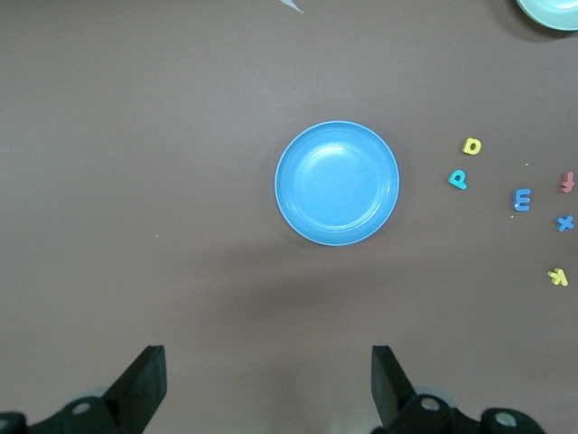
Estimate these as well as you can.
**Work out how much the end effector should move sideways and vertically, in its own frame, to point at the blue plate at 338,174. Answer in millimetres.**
85 millimetres right, 102 millimetres up.

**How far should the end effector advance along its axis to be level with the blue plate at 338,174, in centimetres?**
41.4 centimetres.

